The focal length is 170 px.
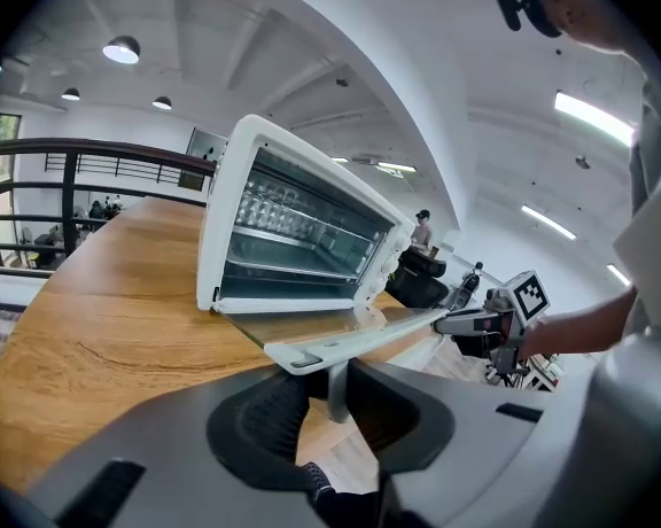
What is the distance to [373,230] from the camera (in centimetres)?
42.3

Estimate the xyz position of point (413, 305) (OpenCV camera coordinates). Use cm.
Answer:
(60.6, 29.9, 117.5)

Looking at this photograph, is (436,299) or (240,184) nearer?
(240,184)

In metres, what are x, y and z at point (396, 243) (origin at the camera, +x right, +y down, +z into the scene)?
(0.159, -0.049, 0.405)

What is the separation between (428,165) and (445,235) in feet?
9.423

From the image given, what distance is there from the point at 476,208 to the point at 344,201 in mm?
5318

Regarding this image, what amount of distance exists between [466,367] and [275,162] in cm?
315.0

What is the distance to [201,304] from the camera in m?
0.205

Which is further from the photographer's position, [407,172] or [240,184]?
[407,172]

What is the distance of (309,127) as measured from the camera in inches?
175.76

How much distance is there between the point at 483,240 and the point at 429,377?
533.8 cm

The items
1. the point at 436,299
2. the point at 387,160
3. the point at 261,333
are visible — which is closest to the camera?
the point at 261,333

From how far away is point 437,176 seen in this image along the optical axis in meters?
2.247

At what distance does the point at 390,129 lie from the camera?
3.131m

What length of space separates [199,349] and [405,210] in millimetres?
5675

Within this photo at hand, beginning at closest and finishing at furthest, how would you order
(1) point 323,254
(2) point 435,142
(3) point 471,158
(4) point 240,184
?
(4) point 240,184, (1) point 323,254, (2) point 435,142, (3) point 471,158

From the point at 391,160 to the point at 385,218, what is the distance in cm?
525.5

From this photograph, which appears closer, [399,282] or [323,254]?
[323,254]

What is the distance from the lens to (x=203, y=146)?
159.41 inches

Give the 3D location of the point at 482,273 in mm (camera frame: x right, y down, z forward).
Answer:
(3877, 198, 3640)

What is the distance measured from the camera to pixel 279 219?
0.474 meters

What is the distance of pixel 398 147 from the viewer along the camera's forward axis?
12.167 ft

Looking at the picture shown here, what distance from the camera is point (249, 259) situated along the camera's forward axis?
26.1cm
